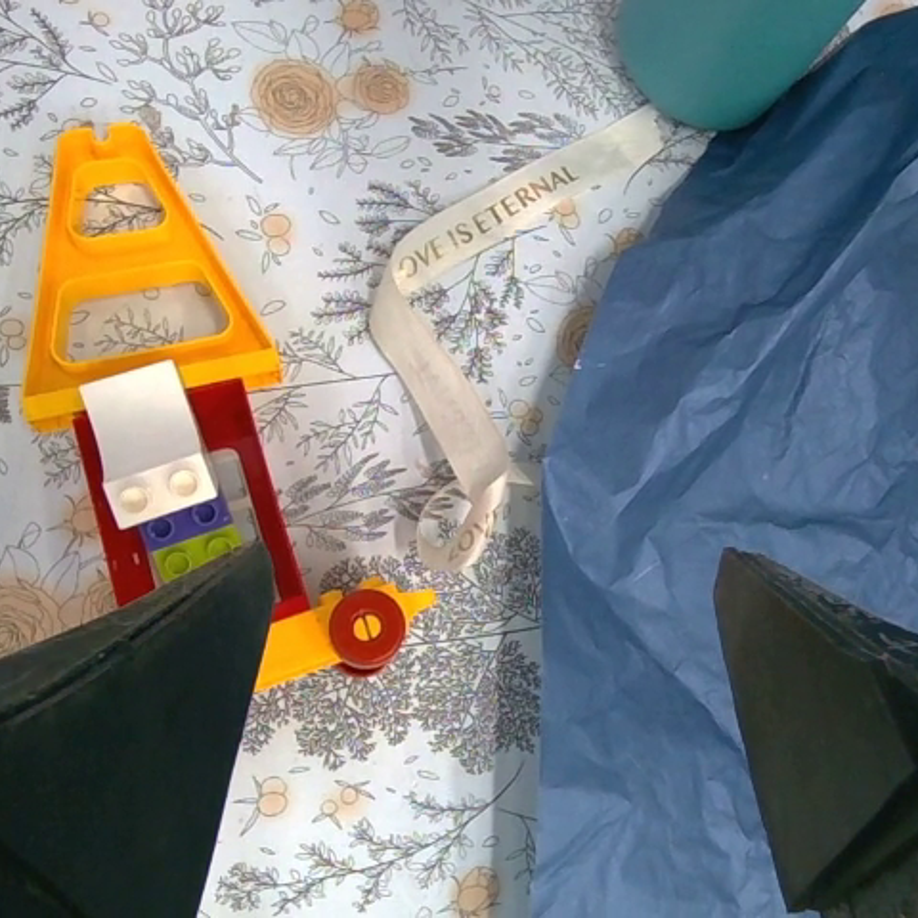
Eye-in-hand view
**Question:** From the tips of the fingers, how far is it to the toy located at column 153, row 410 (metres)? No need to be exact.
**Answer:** 0.18 m

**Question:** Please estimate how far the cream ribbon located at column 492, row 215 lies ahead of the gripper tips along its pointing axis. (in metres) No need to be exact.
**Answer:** 0.26 m

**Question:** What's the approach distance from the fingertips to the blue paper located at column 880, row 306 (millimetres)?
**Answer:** 241 mm

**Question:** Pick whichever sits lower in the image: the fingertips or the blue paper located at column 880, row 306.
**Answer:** the fingertips

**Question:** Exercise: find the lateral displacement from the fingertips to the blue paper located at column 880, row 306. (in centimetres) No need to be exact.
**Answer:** 19 cm right

